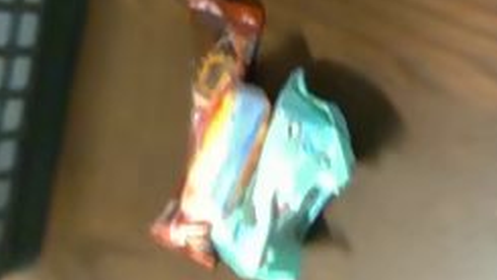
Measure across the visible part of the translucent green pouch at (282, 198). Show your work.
True size: about 10.6 cm
Opposite edges: (245, 276), (329, 105)
Size in pixels = sqrt((329 - 245)^2 + (276 - 105)^2) = 191 px
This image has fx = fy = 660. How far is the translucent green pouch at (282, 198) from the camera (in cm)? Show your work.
Distance = focal length * true size / size in pixels = 660 * 10.6 / 191 = 36.6 cm
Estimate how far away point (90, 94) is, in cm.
55.4
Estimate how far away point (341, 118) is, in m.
0.354
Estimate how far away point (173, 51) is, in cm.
48.0
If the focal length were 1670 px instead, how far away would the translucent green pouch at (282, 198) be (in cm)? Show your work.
Distance = focal length * true size / size in pixels = 1670 * 10.6 / 191 = 92.7 cm
